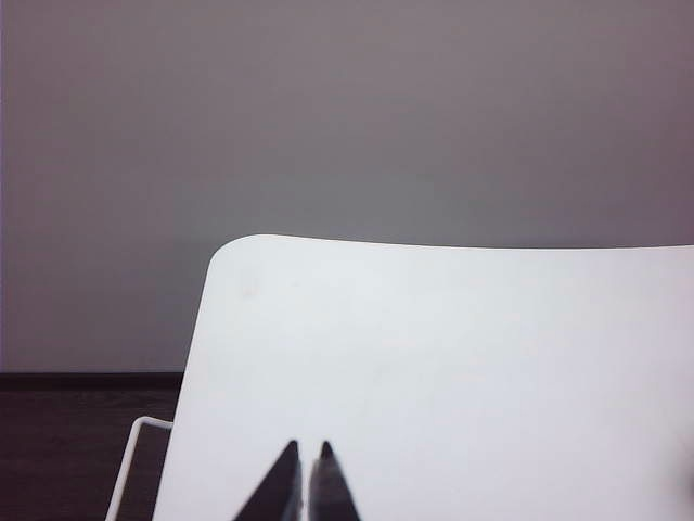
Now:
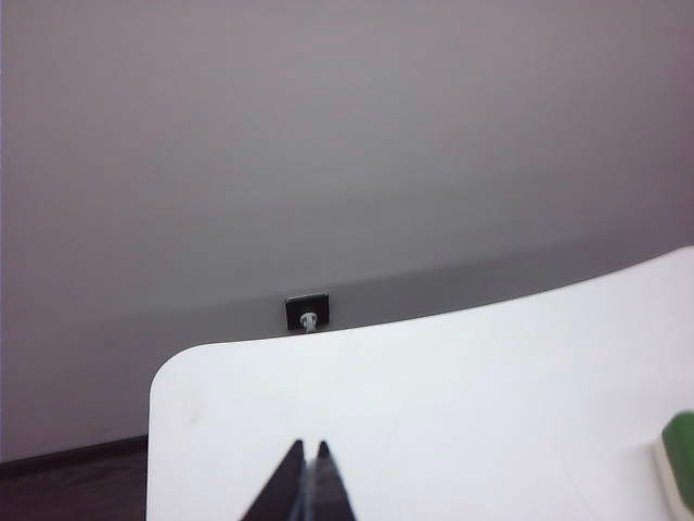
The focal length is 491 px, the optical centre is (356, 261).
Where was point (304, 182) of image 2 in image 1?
[389, 116]
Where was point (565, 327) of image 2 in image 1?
[672, 274]
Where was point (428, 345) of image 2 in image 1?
[509, 267]
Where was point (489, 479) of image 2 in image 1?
[569, 398]
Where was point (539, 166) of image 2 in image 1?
[649, 137]
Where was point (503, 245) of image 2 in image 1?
[592, 226]
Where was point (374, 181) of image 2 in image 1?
[463, 126]
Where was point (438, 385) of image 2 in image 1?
[516, 304]
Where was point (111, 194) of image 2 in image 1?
[198, 98]
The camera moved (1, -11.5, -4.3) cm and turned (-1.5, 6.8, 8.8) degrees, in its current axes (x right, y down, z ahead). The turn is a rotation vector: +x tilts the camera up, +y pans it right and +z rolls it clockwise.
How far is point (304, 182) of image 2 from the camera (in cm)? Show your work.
Match in image 1: (389, 116)
Lens distortion: small
Without the rotation = (389, 116) rotated by (1.5, -6.8, -8.8) degrees = (307, 103)
Shift in y = 103 - 182 = -79 px
Pixels from centre = 103 - 261 = -158 px
Depth = (focal length × move down - pixels from centre × move ahead) / shift = (491 × (-11.5) - (-158) × (-4.3)) / (-79) = (-5646.5 - 679.4) / (-79) = -6325.9 / (-79) = 80.1 cm
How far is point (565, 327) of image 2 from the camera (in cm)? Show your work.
Match in image 1: (672, 274)
Lens distortion: small
Without the rotation = (672, 274) rotated by (1.5, -6.8, -8.8) degrees = (593, 220)
Shift in y = 220 - 327 = -107 px
Pixels from centre = 220 - 261 = -41 px
Depth = (focal length × move down - pixels from centre × move ahead) / shift = (491 × (-11.5) - (-41) × (-4.3)) / (-107) = (-5646.5 - 176.3) / (-107) = -5822.8 / (-107) = 54.4 cm
